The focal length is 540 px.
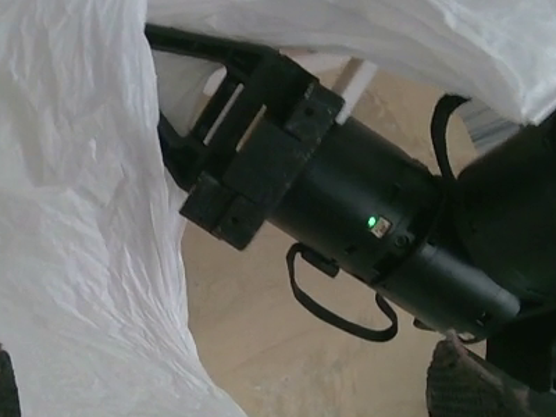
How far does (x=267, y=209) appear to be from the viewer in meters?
0.19

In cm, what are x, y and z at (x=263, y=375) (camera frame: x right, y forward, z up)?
(-1.3, 44.3, -13.4)

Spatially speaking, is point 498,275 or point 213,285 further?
point 213,285

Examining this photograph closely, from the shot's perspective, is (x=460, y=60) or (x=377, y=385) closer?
(x=460, y=60)

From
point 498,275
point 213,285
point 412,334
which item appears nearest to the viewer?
point 498,275

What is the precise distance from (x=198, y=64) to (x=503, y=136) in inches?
26.14

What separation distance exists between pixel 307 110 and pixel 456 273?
8.7 cm

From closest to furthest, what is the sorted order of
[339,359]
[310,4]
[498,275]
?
[310,4]
[498,275]
[339,359]

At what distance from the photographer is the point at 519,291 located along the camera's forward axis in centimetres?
20.6

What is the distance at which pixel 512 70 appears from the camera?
0.15 metres

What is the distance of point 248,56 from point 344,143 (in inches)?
1.90

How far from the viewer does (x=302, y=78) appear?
189mm

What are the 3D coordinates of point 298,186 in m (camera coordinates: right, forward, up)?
(0.007, 0.203, 0.008)

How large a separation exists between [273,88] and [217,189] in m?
0.04

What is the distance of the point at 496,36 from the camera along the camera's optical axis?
151 mm

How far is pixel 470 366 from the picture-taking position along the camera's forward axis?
0.09 metres

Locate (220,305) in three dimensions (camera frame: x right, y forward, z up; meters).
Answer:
(-0.047, 0.434, -0.077)

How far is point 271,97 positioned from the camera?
0.627 feet

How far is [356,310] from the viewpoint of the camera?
527 mm

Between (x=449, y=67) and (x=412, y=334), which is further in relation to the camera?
(x=412, y=334)

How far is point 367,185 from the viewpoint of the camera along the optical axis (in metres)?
0.21

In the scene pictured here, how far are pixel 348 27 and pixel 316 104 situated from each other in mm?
29

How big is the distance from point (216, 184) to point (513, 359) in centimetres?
14.1
